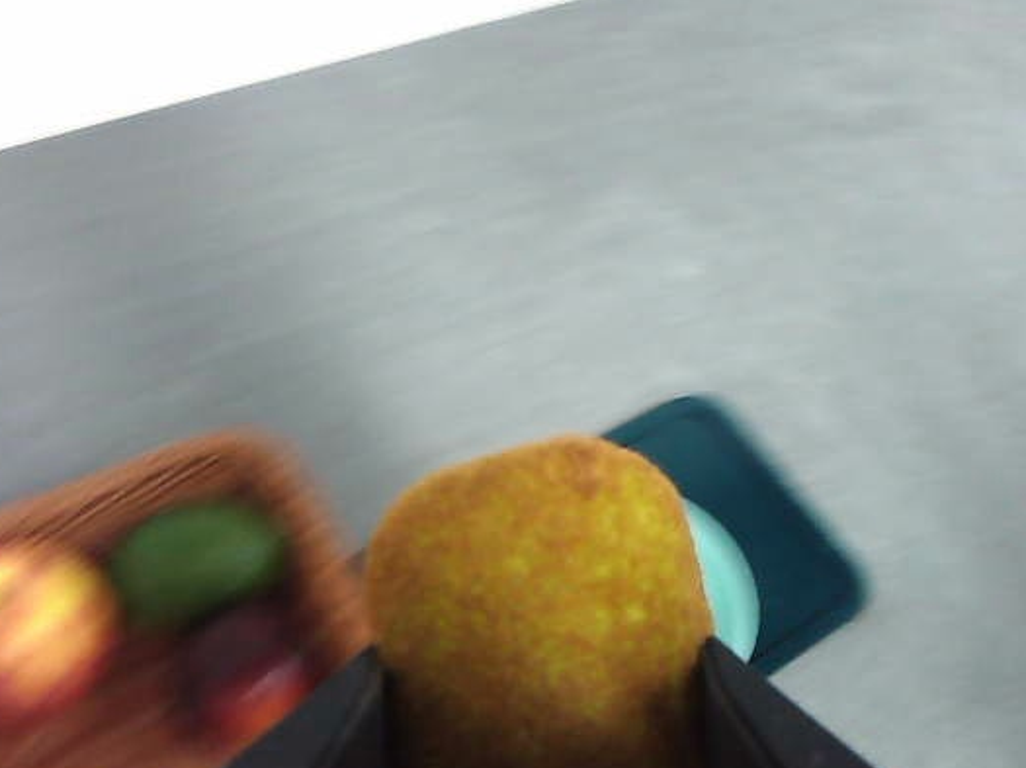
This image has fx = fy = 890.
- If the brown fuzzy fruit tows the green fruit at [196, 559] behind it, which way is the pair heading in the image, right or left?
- Right.
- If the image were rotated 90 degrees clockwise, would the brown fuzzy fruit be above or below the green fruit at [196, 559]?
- Below.
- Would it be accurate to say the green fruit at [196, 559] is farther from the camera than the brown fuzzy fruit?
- Yes.
